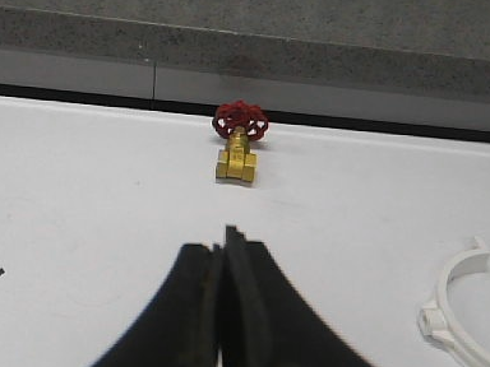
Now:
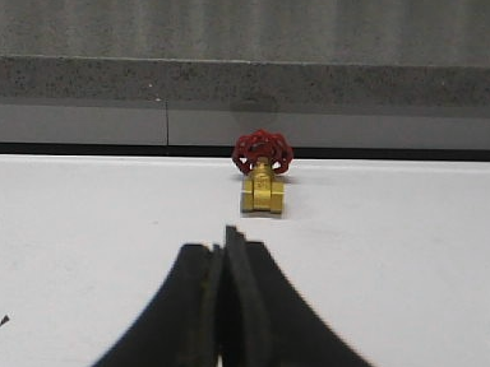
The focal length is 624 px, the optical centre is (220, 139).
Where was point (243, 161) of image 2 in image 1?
[221, 124]
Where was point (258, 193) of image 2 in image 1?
[232, 163]
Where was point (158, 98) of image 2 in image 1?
[147, 58]
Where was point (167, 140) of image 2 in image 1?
[153, 95]
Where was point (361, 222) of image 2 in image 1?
[322, 196]
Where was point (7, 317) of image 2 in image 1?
[2, 270]
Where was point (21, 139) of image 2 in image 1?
[14, 83]
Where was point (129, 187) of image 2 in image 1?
[114, 143]
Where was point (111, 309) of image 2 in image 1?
[94, 269]
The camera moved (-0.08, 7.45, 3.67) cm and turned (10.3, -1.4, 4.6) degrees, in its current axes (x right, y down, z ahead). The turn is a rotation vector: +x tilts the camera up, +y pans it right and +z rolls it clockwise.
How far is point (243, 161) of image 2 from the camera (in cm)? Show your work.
Same point in image 1: (221, 124)
Lens distortion: small
Without the rotation = (221, 124) rotated by (-10.3, 1.4, -4.6) degrees = (240, 236)
Parallax in y = 236 − 161 = 75 px
Pixels from centre = 236 − 139 = 97 px
Depth = (focal length × move down − pixels from centre × move ahead) / parallax = (624 × 7.45 − 97 × 3.67) / 75 = (4648.8 − 355.99) / 75 = 4292.81 / 75 = 57.2 cm
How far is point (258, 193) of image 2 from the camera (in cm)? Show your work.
Same point in image 1: (232, 163)
Lens distortion: small
Without the rotation = (232, 163) rotated by (-10.3, 1.4, -4.6) degrees = (254, 276)
Parallax in y = 276 − 193 = 83 px
Pixels from centre = 276 − 139 = 137 px
Depth = (focal length × move down − pixels from centre × move ahead) / parallax = (624 × 7.45 − 137 × 3.67) / 83 = (4648.8 − 502.79) / 83 = 4146.01 / 83 = 50.0 cm
